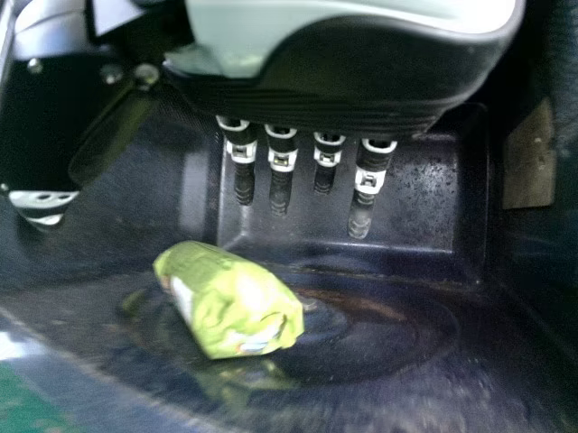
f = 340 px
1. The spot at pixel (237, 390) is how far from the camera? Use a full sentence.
The image puts the spot at pixel (237, 390) at a depth of 112 millimetres.
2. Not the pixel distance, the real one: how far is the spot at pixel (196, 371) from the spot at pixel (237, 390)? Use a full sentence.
The real-world distance between the spot at pixel (196, 371) and the spot at pixel (237, 390) is approximately 23 millimetres.
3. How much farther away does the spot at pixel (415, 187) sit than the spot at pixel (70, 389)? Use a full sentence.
The spot at pixel (415, 187) sits deeper in the scene than the spot at pixel (70, 389), by 236 millimetres.
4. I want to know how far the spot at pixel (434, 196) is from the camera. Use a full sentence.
Relative to the camera, the spot at pixel (434, 196) sits at a depth of 337 millimetres.
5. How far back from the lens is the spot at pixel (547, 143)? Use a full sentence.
The spot at pixel (547, 143) appears at a camera distance of 145 millimetres.
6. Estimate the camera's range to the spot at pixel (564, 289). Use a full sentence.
The distance between the camera and the spot at pixel (564, 289) comes out to 122 millimetres.
